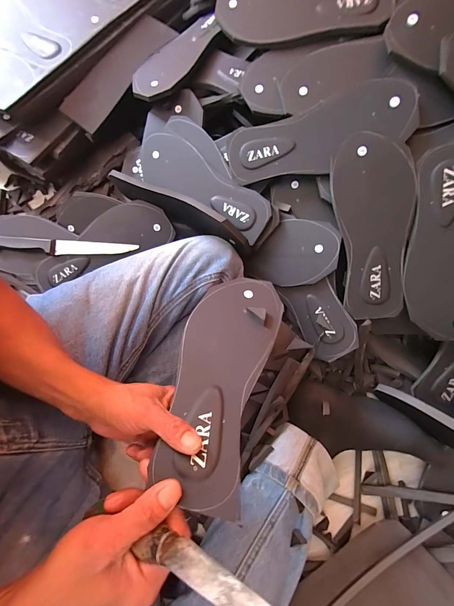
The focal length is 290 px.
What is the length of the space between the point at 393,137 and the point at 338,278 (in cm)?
19.4

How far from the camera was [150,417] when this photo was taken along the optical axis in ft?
0.82

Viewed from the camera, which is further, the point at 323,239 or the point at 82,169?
the point at 82,169

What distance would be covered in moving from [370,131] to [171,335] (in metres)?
0.38

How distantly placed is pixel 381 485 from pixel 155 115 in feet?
2.30

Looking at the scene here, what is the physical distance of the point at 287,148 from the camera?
408 millimetres

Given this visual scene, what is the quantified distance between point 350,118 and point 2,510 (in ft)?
2.04

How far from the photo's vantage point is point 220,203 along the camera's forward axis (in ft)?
1.48

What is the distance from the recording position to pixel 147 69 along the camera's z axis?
49.3 centimetres

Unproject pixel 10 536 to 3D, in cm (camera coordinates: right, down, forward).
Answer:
(-23.2, 25.0, 30.7)

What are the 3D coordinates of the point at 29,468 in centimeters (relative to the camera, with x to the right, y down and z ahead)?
(-23.0, 19.3, 33.3)

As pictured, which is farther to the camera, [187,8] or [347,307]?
[187,8]

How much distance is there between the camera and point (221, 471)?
0.24m

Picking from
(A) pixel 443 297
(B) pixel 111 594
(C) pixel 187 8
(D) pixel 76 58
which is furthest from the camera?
(C) pixel 187 8

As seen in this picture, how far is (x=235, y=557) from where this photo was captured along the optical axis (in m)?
0.34

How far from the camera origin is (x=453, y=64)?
349 millimetres

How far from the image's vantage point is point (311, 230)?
42.0cm

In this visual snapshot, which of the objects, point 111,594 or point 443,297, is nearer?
point 111,594

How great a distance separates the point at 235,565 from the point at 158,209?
48.7 centimetres

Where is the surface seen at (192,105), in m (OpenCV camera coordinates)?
(-0.058, -0.329, 0.476)

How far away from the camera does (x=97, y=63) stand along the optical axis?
0.48 m

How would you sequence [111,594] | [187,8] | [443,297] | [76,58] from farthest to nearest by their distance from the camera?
[187,8] > [76,58] > [443,297] > [111,594]

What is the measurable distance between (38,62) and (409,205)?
2.012 ft
